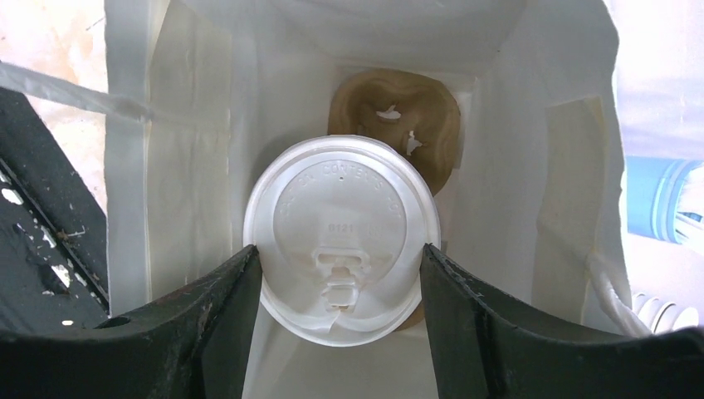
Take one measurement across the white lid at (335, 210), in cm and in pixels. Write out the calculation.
Actual size ~ 8.8 cm
Edges: (315, 139), (372, 340)
Size in the image = sqrt((372 - 315)**2 + (340 - 139)**2) = 209 px
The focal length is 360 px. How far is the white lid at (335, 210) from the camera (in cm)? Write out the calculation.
Distance from the camera = focal length * actual size / size in the image = 360 * 8.8 / 209 = 15.2 cm
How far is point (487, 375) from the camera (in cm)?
7.7
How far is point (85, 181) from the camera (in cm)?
24.9
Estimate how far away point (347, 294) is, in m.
0.152
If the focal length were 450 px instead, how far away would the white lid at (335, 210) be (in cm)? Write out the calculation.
Distance from the camera = focal length * actual size / size in the image = 450 * 8.8 / 209 = 18.9 cm
